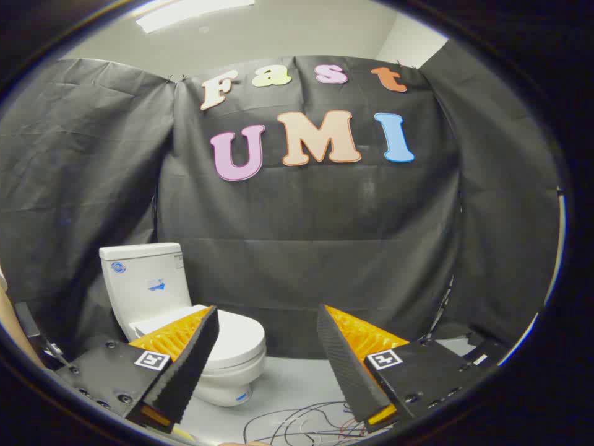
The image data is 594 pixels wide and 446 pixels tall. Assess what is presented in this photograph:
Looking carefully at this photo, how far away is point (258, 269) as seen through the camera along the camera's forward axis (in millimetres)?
890

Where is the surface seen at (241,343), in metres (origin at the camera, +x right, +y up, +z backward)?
(-0.133, -0.356, -0.421)

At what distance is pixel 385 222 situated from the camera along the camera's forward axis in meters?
0.81

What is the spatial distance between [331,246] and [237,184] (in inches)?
20.93

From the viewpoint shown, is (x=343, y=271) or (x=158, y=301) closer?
(x=158, y=301)

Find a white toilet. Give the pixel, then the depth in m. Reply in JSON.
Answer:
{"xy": [163, 297], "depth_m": 0.612}

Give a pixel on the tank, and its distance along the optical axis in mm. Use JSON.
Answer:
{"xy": [145, 282], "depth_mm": 544}

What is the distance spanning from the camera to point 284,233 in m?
0.88

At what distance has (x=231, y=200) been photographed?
90.8 centimetres

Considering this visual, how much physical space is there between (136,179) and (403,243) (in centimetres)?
131.1

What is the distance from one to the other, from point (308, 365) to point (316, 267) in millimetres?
540

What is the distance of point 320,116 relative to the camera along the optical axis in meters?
0.80

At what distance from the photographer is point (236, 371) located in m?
0.35

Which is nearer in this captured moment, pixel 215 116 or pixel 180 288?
pixel 180 288

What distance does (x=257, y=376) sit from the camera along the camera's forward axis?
0.40m

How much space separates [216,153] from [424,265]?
1.16 m

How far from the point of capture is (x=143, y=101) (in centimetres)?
69.0

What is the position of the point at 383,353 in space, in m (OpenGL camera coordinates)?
(0.042, -0.066, -0.067)
